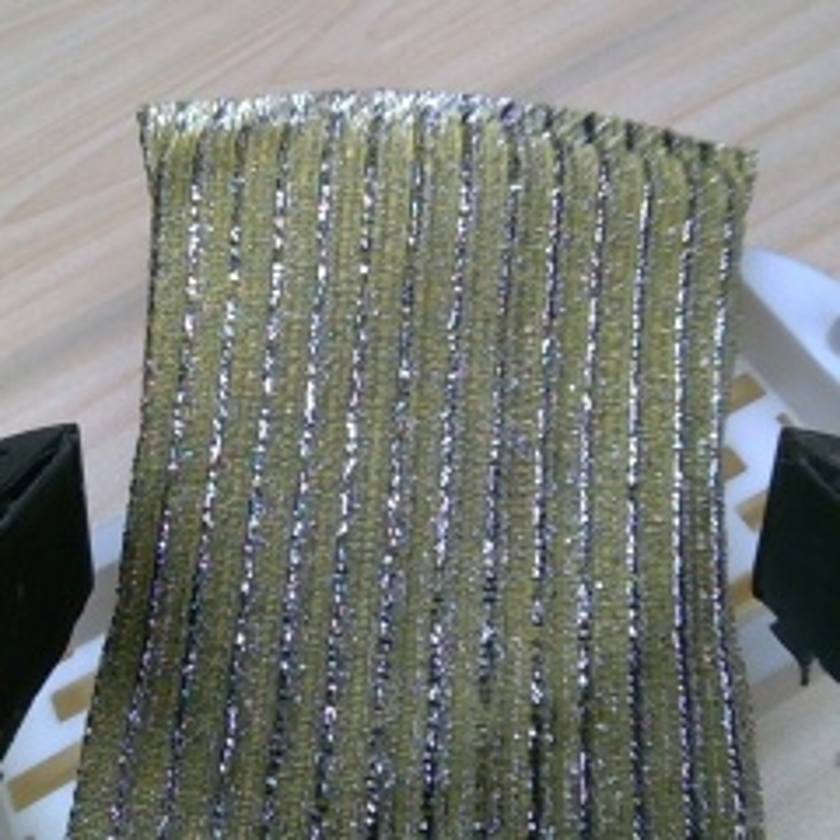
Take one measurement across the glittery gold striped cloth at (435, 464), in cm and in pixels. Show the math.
True size ≈ 6.8 cm
Edge pixels: (136, 463), (714, 466)
Size in the image = √((714 - 136)² + (466 - 463)²) = 578 px
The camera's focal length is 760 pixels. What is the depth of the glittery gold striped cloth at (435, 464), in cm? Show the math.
Depth = focal length × true size / size in the image = 760 × 6.8 / 578 = 8.9 cm
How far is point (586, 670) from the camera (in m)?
0.089
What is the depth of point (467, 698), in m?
0.088
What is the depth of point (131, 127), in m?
0.183
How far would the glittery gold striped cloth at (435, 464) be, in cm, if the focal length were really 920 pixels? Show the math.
Depth = focal length × true size / size in the image = 920 × 6.8 / 578 = 10.8 cm
